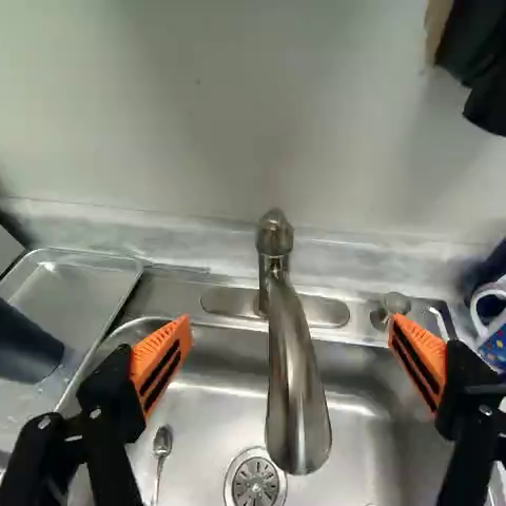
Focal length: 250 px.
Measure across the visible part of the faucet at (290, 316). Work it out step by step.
True size ≈ 23.8 cm
Opposite edges: (285, 216), (300, 474)
Size in pixels = √((300 − 285)² + (474 − 216)²) = 258 px
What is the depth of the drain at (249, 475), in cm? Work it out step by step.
True size ≈ 11.0 cm
Opposite edges: (226, 475), (285, 475)
Size in pixels = 285 − 226 = 59 px
Depth = focal length × true size / size in pixels = 250 × 11.0 / 59 = 46.6 cm
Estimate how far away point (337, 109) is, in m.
0.29
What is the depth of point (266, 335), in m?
0.43
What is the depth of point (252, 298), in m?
0.45
